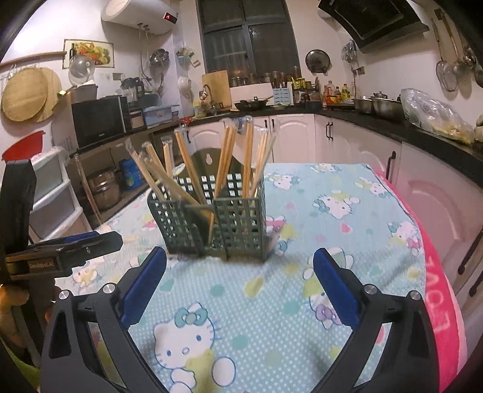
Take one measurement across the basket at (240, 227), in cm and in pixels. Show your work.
Physical size ~ 17.3 cm
Edges: (206, 255), (209, 148)
Size in the image = sqrt((209 - 206)**2 + (255 - 148)**2) = 107 px
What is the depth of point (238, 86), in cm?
187.8
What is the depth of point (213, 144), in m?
1.688
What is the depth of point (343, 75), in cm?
149.9
